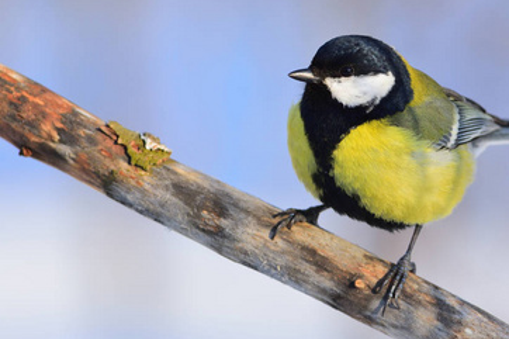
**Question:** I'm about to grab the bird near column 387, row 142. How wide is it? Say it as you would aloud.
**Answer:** Seventy millimetres

